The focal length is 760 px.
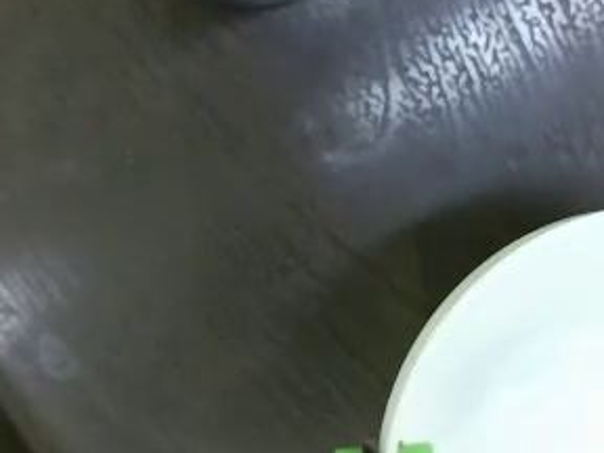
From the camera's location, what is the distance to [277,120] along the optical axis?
198 millimetres

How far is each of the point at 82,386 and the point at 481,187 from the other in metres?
0.127

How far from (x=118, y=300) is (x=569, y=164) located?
0.132 meters

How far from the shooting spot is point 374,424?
22.1 cm

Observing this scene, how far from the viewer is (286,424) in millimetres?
220

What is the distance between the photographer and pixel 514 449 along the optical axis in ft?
0.528

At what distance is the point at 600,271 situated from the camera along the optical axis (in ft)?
0.492

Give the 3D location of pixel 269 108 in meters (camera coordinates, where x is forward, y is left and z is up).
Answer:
(0.198, 0.009, 0.031)

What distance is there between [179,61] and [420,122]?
0.216ft

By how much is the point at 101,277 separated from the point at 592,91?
0.480ft

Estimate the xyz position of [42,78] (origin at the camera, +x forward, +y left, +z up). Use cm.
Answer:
(19.4, 7.0, 3.9)

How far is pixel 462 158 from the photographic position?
20.3 centimetres

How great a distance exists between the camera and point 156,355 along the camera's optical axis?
212 millimetres

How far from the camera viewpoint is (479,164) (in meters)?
0.204

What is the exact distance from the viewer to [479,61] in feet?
0.648

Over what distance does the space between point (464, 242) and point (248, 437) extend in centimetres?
8.5

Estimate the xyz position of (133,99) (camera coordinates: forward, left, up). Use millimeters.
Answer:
(196, 45, 33)
